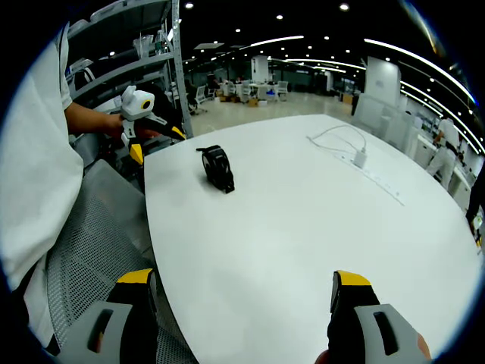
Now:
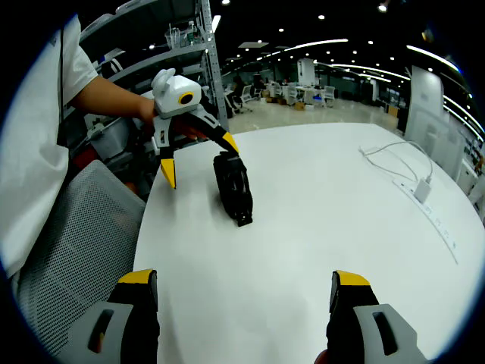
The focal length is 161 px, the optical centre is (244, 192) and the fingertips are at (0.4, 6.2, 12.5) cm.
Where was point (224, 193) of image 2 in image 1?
[214, 173]
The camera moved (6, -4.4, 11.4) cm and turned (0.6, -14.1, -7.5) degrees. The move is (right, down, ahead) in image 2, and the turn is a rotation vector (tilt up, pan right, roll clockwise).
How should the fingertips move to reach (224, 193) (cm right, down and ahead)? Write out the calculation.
Match in image 1: (214, 173)
Lens distortion: small
Without the rotation = (214, 173) rotated by (-0.6, 14.1, 7.5) degrees = (256, 174)
Parallax in x = 256 − 224 = 32 px
Pixels from centre = 256 − 244 = 12 px
Depth = (focal length × move right − pixels from centre × move ahead) ÷ parallax = (161 × 6 − 12 × 11.4) ÷ 32 = (966 − 136.8) ÷ 32 = 829.2 ÷ 32 = 25.9 cm
Right of the camera = (x − centre x) × depth ÷ focal length = (224 − 244) × 25.9 ÷ 161 = -3.2 cm
Down from the camera = (y − centre y) × depth ÷ focal length = (193 − 192) × 25.9 ÷ 161 = 0.2 cm
From the fingertips = (right, down, depth) − fingertips = (-3.2, 0.2, 25.9) − (0.4, 6.2, 12.5) = (-3.6, -6.0, 13.4) cm
Would the fingertips close on that exact spot? no
